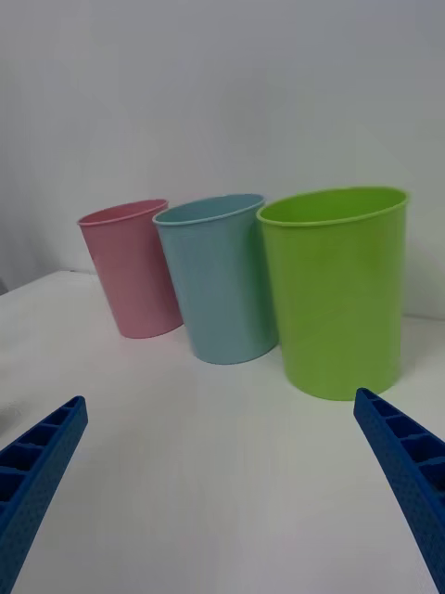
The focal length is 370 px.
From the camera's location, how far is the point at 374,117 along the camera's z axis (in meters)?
0.444

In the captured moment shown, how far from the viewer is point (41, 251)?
44.30 inches

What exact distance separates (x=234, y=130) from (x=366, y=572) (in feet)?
1.837

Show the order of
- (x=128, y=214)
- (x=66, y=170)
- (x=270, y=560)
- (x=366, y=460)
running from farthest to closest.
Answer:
1. (x=66, y=170)
2. (x=128, y=214)
3. (x=366, y=460)
4. (x=270, y=560)

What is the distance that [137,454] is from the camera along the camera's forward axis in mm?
421

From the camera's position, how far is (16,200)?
42.14 inches

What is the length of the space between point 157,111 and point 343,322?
0.496 metres

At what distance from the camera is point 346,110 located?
45.8 cm

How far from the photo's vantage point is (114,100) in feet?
2.229

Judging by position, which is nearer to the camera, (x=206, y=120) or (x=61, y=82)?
(x=206, y=120)

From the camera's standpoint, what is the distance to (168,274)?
619 mm

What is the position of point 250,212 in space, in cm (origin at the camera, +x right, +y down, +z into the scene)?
(3.9, -10.6, 44.3)

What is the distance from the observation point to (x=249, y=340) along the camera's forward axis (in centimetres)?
52.7

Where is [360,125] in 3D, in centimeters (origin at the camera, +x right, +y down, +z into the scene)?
(17.9, -22.1, 45.8)

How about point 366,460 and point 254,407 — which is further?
point 254,407

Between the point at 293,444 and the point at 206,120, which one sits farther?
the point at 206,120

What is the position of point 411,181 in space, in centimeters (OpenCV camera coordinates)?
(24.4, -15.0, 45.8)

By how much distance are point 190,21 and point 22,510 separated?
619 mm

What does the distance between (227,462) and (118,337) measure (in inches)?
14.33

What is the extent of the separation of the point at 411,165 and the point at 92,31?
58.2 centimetres

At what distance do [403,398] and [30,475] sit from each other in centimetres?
40.9

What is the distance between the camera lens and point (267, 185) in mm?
576

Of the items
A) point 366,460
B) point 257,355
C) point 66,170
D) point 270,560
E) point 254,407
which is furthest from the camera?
point 66,170
